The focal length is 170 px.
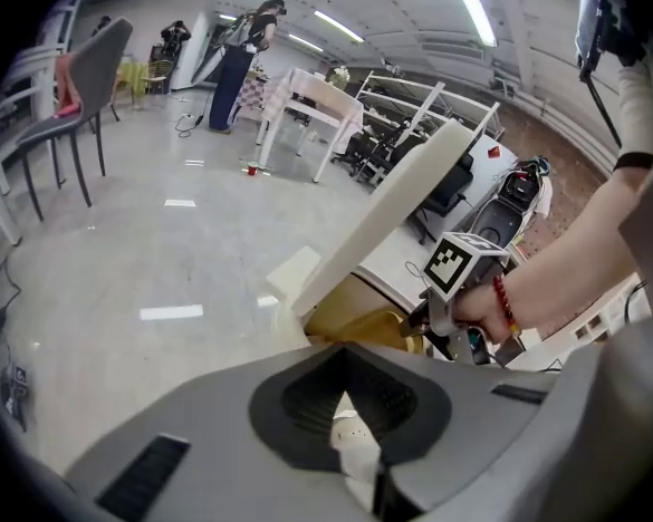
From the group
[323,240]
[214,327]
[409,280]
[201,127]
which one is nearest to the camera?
[214,327]

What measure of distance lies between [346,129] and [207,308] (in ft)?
4.696

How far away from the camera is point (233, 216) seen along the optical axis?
30.25 inches

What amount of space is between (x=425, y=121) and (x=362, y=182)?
170.3 centimetres

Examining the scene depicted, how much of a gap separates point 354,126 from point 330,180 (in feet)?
2.072

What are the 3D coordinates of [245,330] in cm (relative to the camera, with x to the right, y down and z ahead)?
(-26.1, 22.2, 49.0)

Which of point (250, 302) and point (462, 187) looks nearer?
point (250, 302)

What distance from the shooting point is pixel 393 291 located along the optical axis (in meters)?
0.319

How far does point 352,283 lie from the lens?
32.0cm

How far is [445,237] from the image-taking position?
0.552 ft

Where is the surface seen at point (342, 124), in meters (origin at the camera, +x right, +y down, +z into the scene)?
(0.105, -1.047, 1.070)

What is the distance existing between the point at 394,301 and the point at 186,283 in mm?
636

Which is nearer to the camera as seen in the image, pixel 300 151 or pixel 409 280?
pixel 409 280

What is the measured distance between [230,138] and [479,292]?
210.0cm

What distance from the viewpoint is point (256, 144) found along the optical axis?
149.3cm

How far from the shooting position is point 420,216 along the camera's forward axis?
6.647 feet

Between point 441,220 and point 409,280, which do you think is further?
point 441,220

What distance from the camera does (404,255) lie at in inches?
50.29

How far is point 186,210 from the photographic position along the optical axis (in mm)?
660

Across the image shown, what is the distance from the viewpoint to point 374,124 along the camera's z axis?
8.822ft

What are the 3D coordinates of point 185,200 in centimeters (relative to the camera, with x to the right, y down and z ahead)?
(-71.1, -30.2, 69.0)

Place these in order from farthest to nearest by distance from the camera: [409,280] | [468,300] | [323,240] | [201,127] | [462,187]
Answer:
1. [462,187]
2. [201,127]
3. [409,280]
4. [323,240]
5. [468,300]

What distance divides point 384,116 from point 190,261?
142.50 inches
